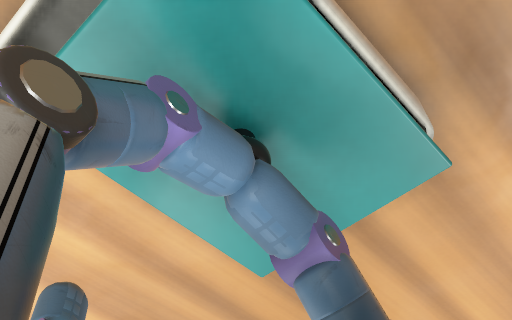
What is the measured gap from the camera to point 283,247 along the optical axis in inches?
5.93

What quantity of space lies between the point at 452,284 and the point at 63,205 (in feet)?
0.736

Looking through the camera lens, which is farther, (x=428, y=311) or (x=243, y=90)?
(x=428, y=311)

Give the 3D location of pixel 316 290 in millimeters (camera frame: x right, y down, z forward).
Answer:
(19, 41, 148)

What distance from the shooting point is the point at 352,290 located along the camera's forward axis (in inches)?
5.79

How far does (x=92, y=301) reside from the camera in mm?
293

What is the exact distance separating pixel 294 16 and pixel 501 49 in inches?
3.68

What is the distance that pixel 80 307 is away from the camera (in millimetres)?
207

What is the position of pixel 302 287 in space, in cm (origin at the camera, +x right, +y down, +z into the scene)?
(1.5, 4.1, 15.1)

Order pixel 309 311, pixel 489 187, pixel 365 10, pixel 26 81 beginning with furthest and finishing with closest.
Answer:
pixel 489 187 → pixel 365 10 → pixel 309 311 → pixel 26 81

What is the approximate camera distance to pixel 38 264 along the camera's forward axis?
7.1 cm

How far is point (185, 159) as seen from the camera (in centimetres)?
13.2

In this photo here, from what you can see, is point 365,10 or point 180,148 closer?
point 180,148

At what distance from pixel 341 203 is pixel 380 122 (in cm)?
4.2

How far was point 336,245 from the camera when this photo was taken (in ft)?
0.507

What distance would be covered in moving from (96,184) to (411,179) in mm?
146

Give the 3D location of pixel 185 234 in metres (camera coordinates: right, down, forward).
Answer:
(-0.038, 0.040, 0.255)

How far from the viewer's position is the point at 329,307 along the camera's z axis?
14.6 centimetres

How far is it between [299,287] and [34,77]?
0.333 feet

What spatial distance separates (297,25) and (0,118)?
9.8 cm

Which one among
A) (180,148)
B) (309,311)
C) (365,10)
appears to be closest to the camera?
(180,148)

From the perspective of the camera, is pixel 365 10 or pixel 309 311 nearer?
pixel 309 311

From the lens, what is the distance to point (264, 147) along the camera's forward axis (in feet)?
0.538
